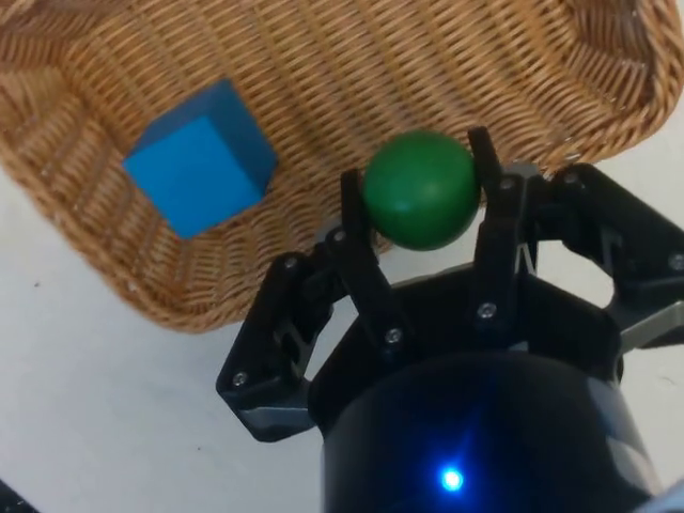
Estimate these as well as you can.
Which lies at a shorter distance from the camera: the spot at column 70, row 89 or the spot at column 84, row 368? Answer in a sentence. The spot at column 70, row 89 sits closer.
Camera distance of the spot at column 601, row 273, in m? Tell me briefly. Somewhere near 0.423 metres.
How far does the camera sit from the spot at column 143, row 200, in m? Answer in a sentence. It's 0.371 metres away.
